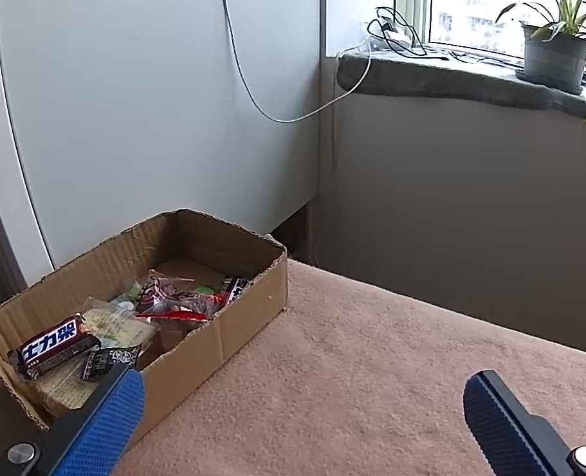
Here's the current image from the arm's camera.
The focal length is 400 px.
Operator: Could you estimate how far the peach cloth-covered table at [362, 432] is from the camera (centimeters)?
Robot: Depth: 26.3 centimeters.
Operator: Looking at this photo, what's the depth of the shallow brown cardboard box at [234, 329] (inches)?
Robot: About 12.5 inches.
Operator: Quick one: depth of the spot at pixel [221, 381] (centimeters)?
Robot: About 30.9 centimeters.
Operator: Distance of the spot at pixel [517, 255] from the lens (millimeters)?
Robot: Somewhere near 714 millimeters.
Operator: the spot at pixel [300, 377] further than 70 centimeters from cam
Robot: No.
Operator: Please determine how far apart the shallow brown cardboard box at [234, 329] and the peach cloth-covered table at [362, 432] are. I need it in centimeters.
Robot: They're about 13.1 centimeters apart.
